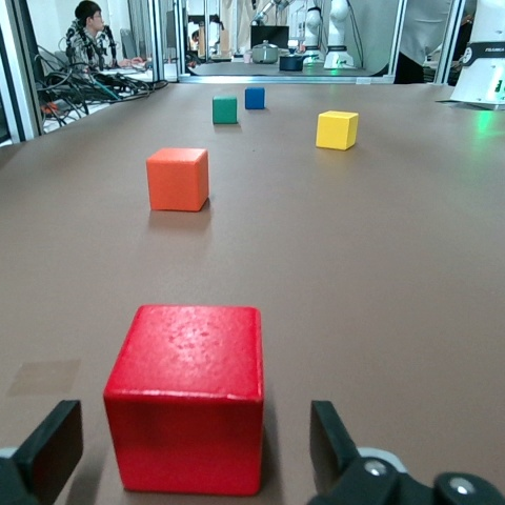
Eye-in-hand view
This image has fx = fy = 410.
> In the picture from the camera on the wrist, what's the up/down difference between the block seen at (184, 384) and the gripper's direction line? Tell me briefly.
Go 2.6 centimeters up.
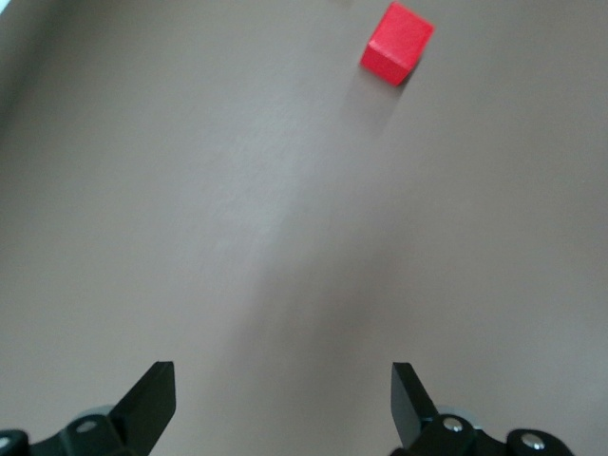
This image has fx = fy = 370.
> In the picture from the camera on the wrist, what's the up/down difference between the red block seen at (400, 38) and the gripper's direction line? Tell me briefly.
Go 22.9 centimeters up.
